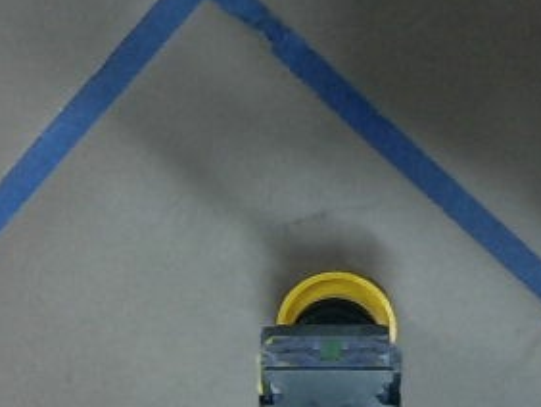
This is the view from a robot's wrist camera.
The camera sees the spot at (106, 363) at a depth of 304 millimetres.
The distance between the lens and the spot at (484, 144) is 279 millimetres.
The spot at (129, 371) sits 304 millimetres from the camera.
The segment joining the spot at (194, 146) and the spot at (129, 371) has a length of 80 millimetres.
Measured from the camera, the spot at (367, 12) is 275 millimetres away.
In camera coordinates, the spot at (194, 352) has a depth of 301 millimetres.
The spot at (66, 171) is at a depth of 293 millimetres.
